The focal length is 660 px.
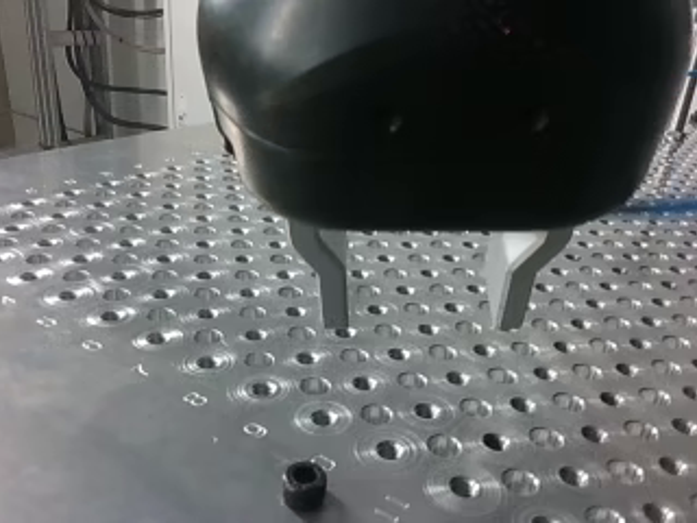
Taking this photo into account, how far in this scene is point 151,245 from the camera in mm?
259

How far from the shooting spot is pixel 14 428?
6.18 inches

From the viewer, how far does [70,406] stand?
166 mm

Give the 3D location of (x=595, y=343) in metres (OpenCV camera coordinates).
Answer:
(0.083, 0.027, 0.219)

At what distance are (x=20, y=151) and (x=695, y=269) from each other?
2652 mm

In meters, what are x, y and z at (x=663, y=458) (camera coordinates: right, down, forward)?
(0.081, 0.050, 0.166)

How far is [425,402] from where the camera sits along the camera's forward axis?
0.591ft

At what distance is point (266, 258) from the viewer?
0.257 meters

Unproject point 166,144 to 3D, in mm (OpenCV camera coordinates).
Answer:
(-105, -67, 389)

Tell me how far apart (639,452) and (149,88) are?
2066 mm

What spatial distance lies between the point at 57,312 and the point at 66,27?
2.005 metres

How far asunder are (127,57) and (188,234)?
1.941m

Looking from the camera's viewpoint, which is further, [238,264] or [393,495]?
[238,264]

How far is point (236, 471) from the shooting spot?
5.89 inches

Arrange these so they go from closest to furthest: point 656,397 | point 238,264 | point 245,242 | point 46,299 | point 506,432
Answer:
point 506,432
point 656,397
point 46,299
point 238,264
point 245,242

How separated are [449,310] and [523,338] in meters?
0.030

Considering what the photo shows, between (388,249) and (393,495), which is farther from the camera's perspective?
(388,249)

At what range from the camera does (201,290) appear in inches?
9.03

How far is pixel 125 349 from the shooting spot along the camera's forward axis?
191 millimetres

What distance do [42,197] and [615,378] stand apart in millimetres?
242

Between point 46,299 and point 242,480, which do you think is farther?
point 46,299

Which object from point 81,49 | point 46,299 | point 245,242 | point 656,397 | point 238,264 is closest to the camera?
point 656,397

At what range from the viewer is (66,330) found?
19.8 centimetres
